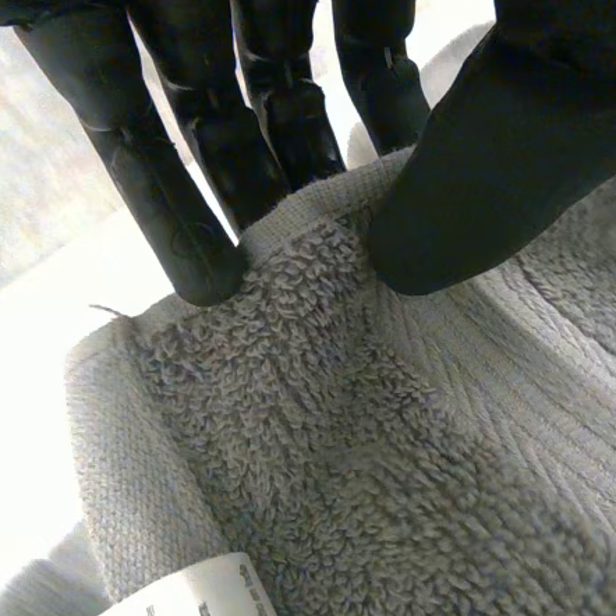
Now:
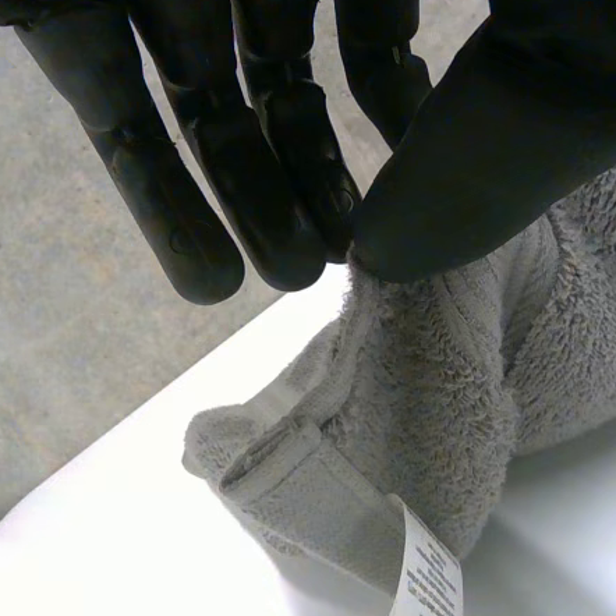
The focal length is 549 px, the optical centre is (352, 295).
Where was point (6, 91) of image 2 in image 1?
out of view
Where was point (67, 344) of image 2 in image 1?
out of view
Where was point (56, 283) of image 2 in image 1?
out of view
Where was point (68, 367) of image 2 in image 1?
out of view
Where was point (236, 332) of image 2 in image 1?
out of view
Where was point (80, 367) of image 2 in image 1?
out of view
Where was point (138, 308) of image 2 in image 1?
out of view
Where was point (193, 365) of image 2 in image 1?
out of view
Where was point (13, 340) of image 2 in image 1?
out of view
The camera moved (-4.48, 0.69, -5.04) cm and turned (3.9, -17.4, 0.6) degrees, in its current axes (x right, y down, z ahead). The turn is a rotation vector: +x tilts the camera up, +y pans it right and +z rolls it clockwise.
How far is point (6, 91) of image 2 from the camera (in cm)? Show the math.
In image 1: out of view, so can't triangulate
Depth ~ 52.1 cm
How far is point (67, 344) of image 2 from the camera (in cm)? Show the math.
In image 1: out of view, so can't triangulate
Depth ~ 57.3 cm
